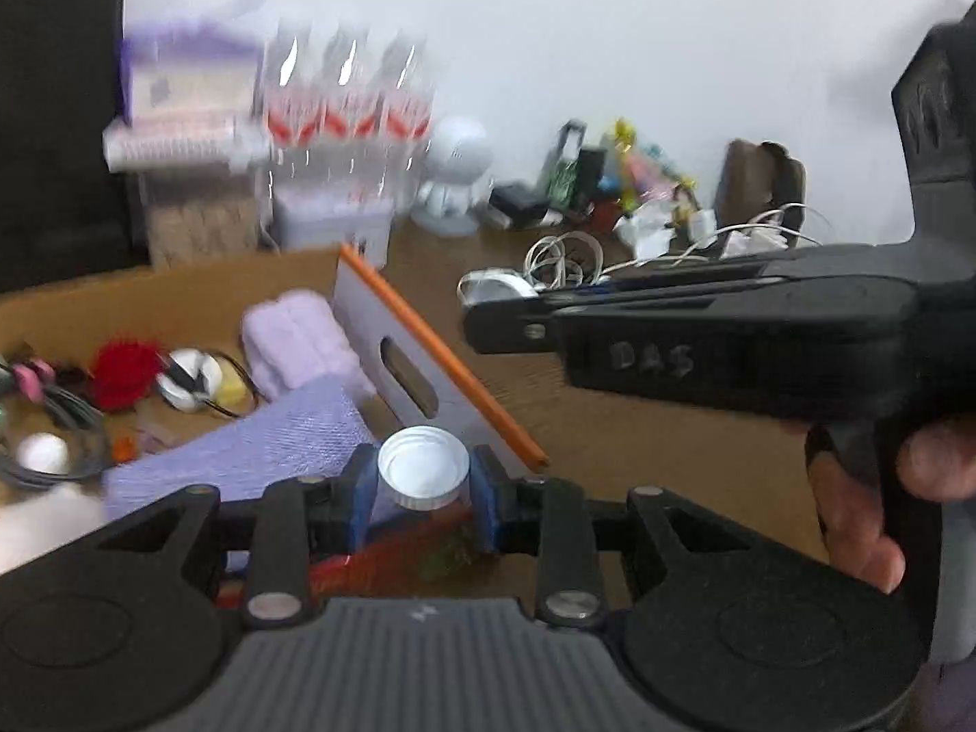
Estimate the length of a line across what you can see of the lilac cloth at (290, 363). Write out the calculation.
Physical size ≈ 6.5 cm
Opposite edges: (254, 383), (345, 335)
Apparent size = √((345 - 254)² + (383 - 335)²) = 103 px
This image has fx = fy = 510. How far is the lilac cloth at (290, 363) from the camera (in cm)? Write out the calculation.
Distance from the camera = focal length · physical size / apparent size = 510 · 6.5 / 103 = 32.2 cm
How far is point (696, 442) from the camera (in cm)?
34.9
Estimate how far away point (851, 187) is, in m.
1.014
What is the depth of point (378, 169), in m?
0.525
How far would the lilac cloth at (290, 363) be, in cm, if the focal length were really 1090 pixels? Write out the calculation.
Distance from the camera = focal length · physical size / apparent size = 1090 · 6.5 / 103 = 68.8 cm
